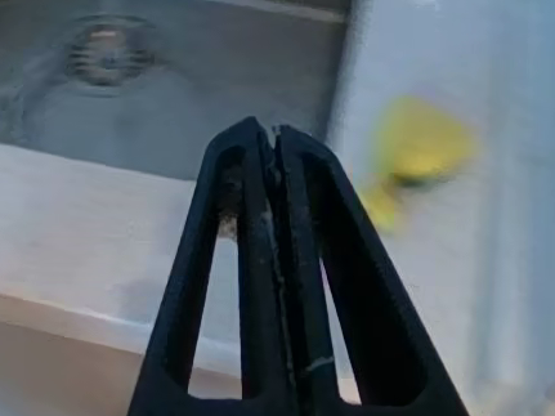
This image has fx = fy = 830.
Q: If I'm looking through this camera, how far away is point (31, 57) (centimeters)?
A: 87.8 centimetres.
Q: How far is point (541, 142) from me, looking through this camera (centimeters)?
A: 52.8 centimetres.
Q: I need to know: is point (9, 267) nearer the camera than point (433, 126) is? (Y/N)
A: Y.
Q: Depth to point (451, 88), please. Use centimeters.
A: 59.2 centimetres.
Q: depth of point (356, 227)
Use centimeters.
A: 11.2 centimetres.
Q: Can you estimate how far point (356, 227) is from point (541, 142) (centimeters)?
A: 44.5 centimetres.
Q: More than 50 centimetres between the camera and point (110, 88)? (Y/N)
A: Y.
